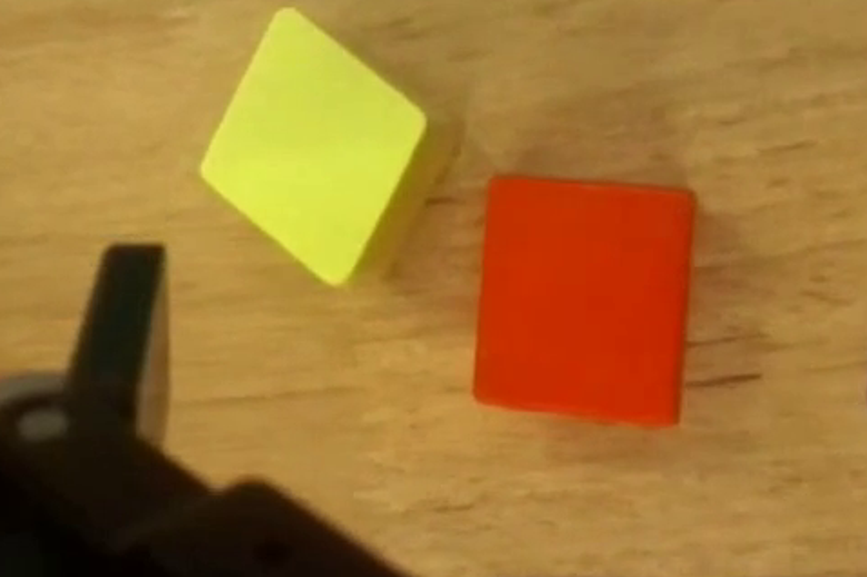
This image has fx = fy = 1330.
(1) will need to grip the small red cube-shaped block seen at (584, 238), how wide is it
A. 57 millimeters
B. 27 millimeters
Solution: B.
(2) i need the depth for the small red cube-shaped block seen at (584, 238)
A. 105 millimeters
B. 317 millimeters
C. 182 millimeters
D. 551 millimeters
Solution: C.
(3) How far away does the small yellow wooden cube-like block seen at (318, 160) sit from the point where this was shot?
A. 21 millimeters
B. 191 millimeters
C. 44 millimeters
D. 92 millimeters
Solution: B.
